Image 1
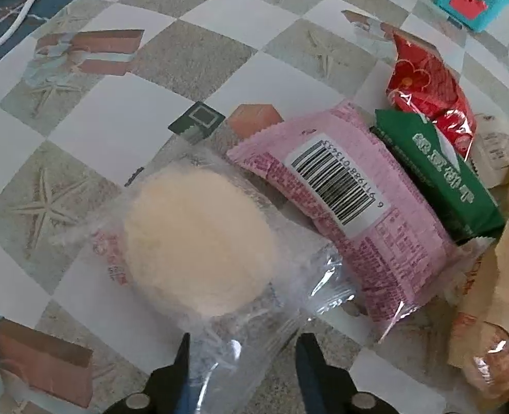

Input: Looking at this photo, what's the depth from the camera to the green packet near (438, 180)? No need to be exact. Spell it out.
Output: Five inches.
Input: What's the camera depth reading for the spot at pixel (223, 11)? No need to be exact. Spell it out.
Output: Eight inches.
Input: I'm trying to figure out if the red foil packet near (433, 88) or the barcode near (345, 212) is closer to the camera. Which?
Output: The barcode.
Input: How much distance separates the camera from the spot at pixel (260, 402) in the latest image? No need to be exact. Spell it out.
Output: Four inches.
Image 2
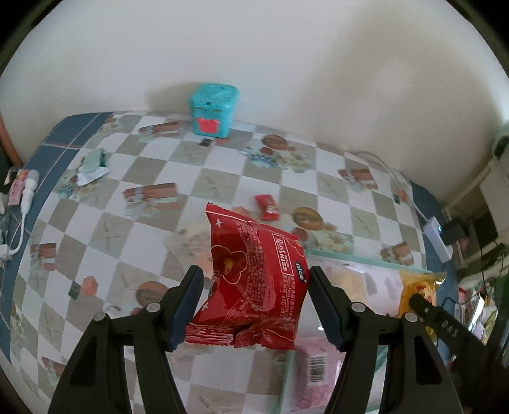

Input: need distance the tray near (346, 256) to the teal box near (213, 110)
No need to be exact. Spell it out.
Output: Twelve inches.
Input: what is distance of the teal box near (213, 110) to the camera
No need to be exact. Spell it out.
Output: Eleven inches.
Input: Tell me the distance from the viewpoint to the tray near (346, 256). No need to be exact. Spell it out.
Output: Nine inches.
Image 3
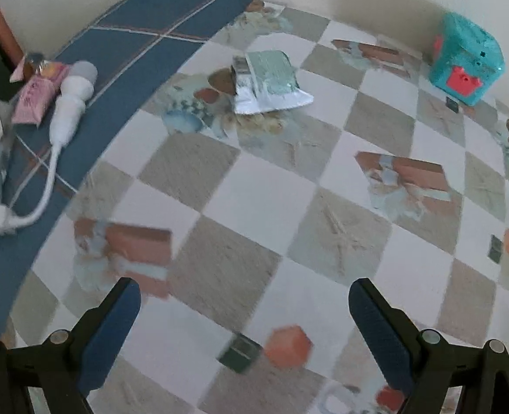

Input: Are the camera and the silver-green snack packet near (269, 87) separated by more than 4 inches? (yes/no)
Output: Yes.
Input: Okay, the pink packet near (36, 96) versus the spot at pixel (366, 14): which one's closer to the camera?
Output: The pink packet near (36, 96).
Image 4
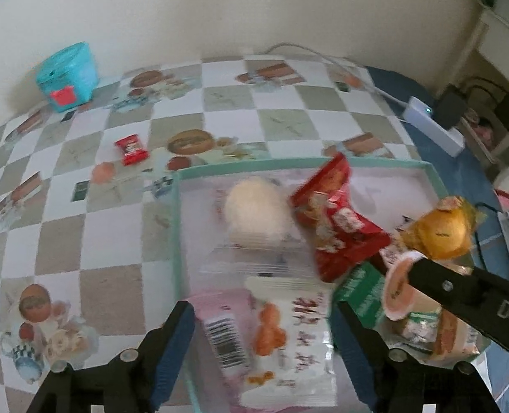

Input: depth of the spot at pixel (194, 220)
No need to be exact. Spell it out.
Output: Nine inches.
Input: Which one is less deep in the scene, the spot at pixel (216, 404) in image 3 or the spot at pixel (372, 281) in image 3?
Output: The spot at pixel (216, 404) in image 3.
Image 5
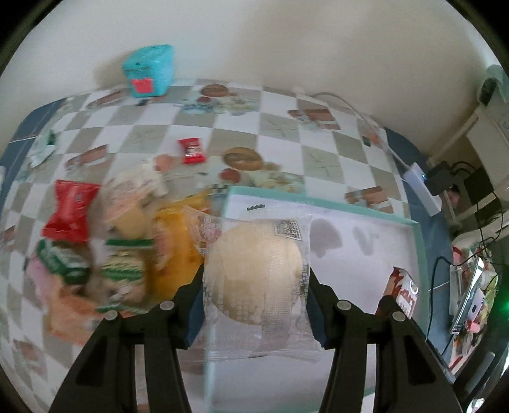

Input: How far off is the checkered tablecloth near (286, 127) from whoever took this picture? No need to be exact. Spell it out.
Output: Eleven inches.
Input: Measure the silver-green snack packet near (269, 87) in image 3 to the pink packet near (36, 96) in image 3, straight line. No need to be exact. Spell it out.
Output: Eleven inches.
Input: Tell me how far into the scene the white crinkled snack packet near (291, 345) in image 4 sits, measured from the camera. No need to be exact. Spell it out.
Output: Five inches.
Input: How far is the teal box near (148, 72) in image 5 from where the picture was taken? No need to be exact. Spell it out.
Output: Nine inches.
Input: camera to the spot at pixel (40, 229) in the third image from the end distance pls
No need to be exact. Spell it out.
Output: Seven inches.
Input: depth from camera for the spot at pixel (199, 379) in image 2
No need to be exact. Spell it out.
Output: Six inches.
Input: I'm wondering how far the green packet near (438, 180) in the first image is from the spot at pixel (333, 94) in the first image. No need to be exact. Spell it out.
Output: Three inches.
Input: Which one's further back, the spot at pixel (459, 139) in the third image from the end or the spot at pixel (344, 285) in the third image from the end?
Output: The spot at pixel (459, 139) in the third image from the end.
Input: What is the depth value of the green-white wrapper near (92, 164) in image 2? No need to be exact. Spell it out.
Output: Ten inches.
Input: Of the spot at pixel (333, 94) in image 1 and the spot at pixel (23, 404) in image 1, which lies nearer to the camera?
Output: The spot at pixel (23, 404) in image 1.
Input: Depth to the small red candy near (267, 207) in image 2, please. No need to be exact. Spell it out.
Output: Eleven inches.
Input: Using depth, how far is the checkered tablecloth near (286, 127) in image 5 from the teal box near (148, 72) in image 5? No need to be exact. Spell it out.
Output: Ten inches.
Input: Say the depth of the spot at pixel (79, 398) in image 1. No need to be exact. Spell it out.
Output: Four inches.
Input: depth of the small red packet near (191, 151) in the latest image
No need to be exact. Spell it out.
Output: Nine inches.
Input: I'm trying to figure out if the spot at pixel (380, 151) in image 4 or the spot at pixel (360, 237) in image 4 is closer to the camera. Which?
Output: The spot at pixel (360, 237) in image 4.
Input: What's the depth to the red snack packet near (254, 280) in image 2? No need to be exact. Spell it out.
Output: Four inches.
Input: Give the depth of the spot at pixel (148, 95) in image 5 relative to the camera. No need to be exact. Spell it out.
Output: Eleven inches.
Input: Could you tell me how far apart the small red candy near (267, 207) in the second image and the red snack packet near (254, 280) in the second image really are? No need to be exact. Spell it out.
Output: Seven inches.
